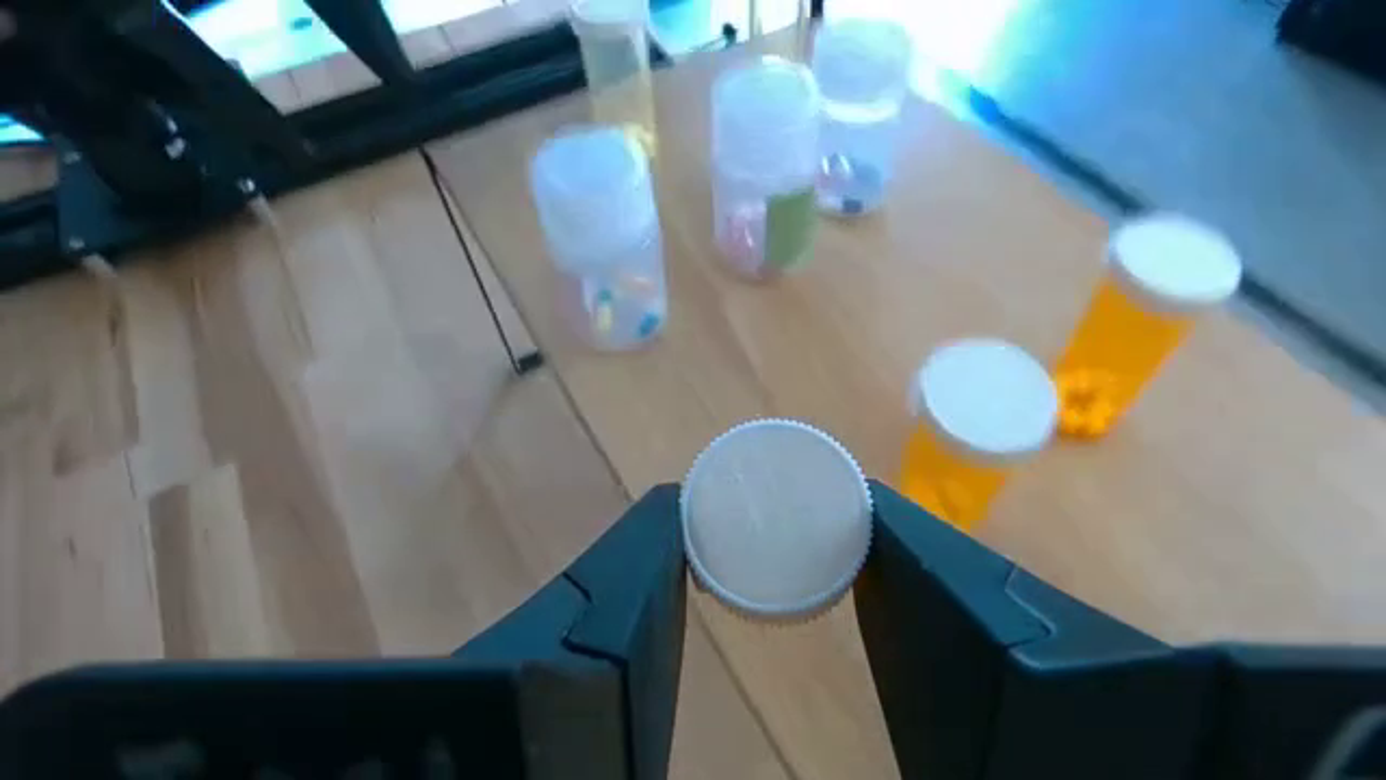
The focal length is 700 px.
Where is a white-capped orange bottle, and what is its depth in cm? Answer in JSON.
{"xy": [774, 516], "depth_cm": 9.0}
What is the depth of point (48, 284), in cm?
46.4
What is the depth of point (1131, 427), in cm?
20.5
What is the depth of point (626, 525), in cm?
8.9
